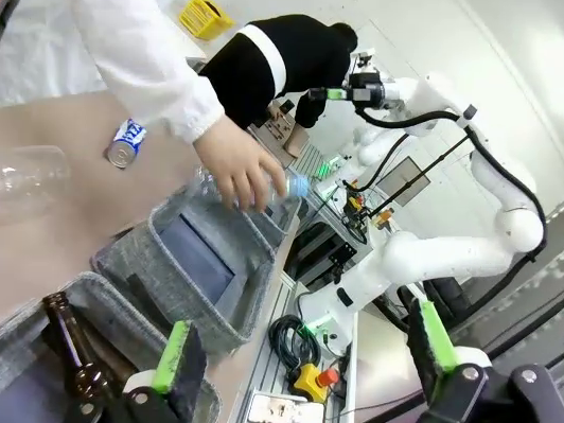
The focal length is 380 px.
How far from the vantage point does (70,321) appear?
31.3 cm

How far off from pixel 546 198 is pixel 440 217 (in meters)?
1.13

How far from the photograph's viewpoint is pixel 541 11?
1869mm

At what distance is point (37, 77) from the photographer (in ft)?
2.11

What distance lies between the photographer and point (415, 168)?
244.5 cm

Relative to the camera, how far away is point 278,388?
0.82m

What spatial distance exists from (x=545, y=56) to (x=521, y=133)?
889 mm

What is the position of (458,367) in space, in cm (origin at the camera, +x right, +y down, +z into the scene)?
(4.9, 4.3, 9.3)

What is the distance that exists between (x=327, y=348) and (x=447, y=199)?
2741 mm

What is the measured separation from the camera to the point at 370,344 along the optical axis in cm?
119.9

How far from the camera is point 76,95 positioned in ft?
2.24

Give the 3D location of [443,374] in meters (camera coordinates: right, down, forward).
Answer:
(0.045, 0.046, 0.095)

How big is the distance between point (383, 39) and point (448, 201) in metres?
1.58

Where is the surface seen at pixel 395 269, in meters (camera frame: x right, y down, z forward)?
(0.289, 0.147, 0.940)

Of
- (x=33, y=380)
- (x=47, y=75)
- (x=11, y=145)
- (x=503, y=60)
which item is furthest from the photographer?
(x=503, y=60)

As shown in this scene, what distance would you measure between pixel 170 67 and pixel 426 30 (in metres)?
2.99

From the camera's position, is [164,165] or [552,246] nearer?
[164,165]

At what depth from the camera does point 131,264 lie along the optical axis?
0.46m

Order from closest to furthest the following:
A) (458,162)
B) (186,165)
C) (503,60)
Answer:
1. (186,165)
2. (503,60)
3. (458,162)

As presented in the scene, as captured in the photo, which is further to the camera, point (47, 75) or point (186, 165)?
point (186, 165)

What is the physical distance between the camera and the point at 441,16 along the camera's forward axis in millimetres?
2703

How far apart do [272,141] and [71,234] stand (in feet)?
5.59

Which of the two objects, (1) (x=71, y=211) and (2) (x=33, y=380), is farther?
(1) (x=71, y=211)
